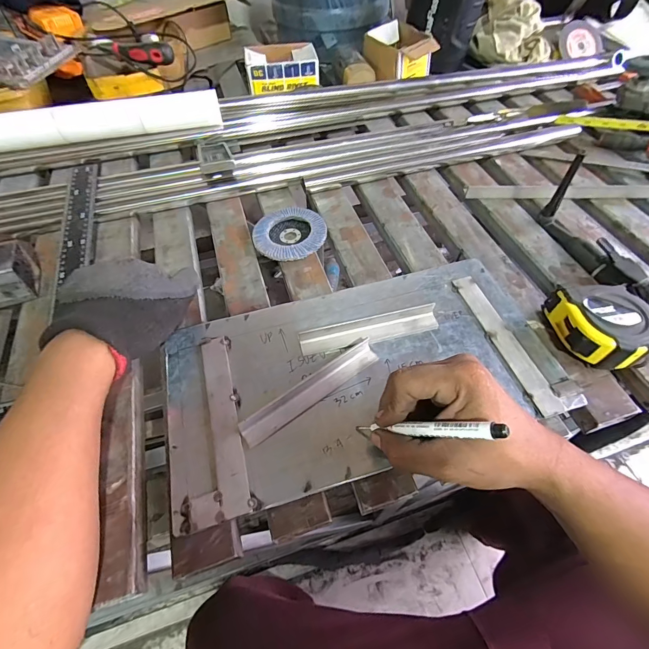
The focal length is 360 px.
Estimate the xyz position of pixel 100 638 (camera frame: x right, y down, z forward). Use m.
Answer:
(-0.562, 0.788, 0.899)

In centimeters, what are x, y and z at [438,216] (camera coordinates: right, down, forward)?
(16.1, -15.2, 50.3)

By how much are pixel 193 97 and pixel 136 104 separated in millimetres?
86

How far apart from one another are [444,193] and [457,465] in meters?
0.41

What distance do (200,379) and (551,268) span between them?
43.0cm

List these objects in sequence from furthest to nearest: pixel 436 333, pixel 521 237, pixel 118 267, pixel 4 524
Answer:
pixel 521 237 → pixel 436 333 → pixel 118 267 → pixel 4 524

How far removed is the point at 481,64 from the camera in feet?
2.52

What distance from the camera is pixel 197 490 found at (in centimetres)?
29.6

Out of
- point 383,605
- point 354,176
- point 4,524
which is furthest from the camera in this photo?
point 383,605

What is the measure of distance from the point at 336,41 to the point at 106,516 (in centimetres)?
92.3

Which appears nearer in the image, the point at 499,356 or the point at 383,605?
the point at 499,356

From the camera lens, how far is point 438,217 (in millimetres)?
502

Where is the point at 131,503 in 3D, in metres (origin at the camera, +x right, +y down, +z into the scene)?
(-0.160, 0.149, 0.297)

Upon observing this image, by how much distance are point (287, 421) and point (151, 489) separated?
0.14 meters

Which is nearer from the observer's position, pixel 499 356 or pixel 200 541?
pixel 200 541

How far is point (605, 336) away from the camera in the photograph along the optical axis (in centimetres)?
33.3

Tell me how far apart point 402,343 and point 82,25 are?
0.86 m

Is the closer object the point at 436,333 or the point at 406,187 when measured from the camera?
the point at 436,333

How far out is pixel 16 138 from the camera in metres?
0.53

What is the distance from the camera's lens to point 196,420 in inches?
13.13

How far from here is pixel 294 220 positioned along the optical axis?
1.603ft

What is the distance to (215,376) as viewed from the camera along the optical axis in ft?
1.17

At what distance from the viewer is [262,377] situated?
35.8 centimetres
